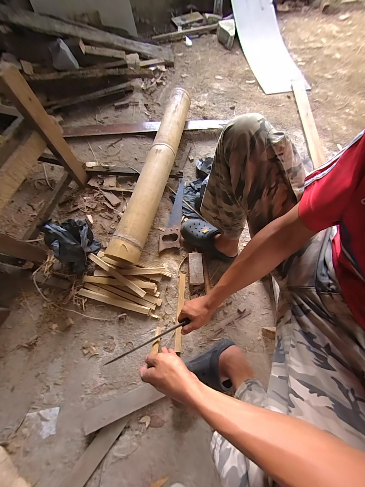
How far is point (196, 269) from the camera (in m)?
0.690
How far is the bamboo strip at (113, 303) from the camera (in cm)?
62.8
